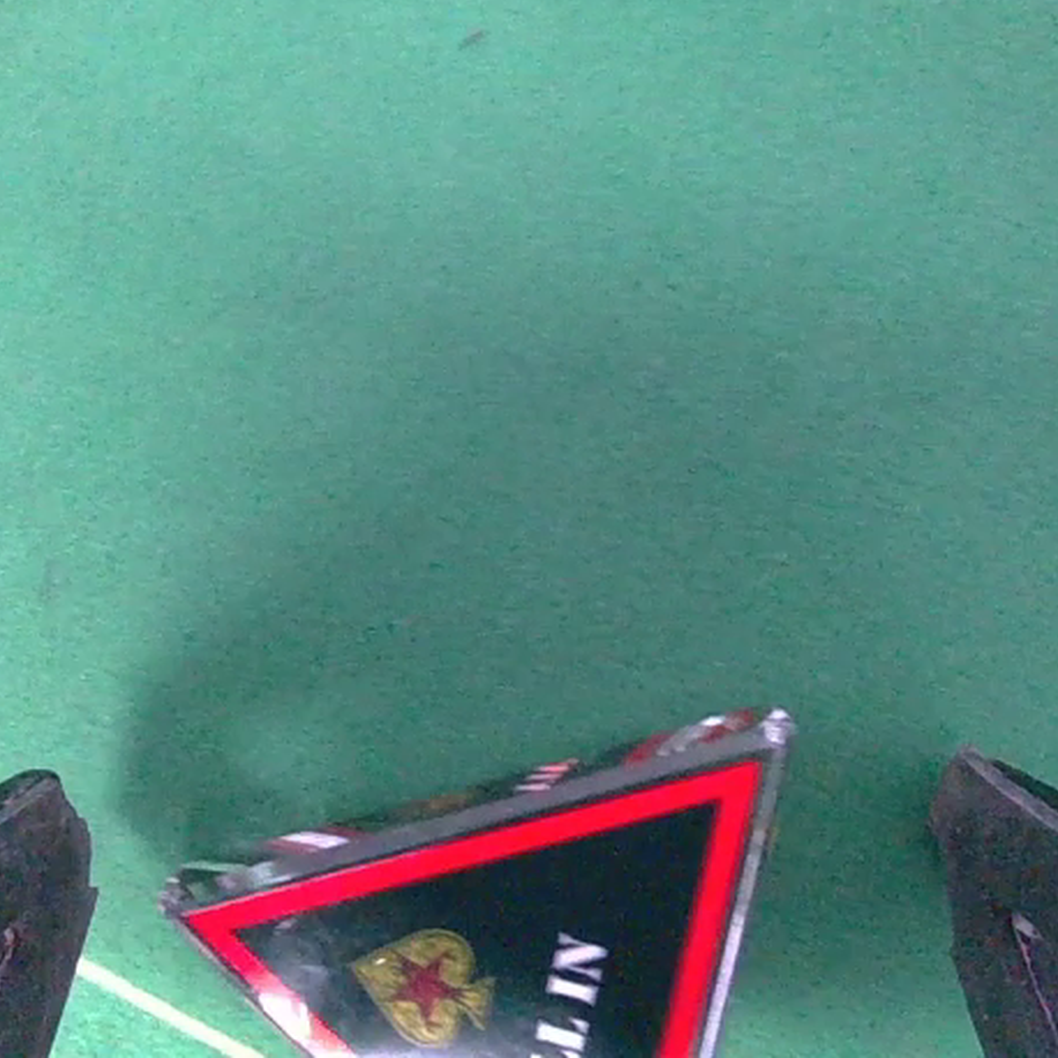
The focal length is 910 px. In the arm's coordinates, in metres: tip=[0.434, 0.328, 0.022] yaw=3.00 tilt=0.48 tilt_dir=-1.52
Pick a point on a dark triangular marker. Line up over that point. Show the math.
Dark triangular marker: at (527, 932)
Spot straight below the gripper: (511, 817)
Error right in the image: about 0.001 m
Error up in the image: about -0.010 m
Image right, in the arm's axes = (cos(yaw), sin(yaw)) = (cos(3.00), sin(3.00)) = (-0.990, 0.141)
Image up, in the arm's axes = (-sin(yaw), cos(yaw)) = (-0.141, -0.990)
Move = error right * image right + error up * image up = 0.001 * (-0.990, 0.141) + (-0.010) * (-0.141, -0.990) = (0.000, 0.010) m
Goal = tip + move = (0.434, 0.328) + (0.000, 0.010) = (0.434, 0.338) m
Distance to move = sqrt(0.000^2 + 0.010^2) = 0.010 m
Lined up to begin with (within 0.02 m)? 0.010 < 0.02, so yes
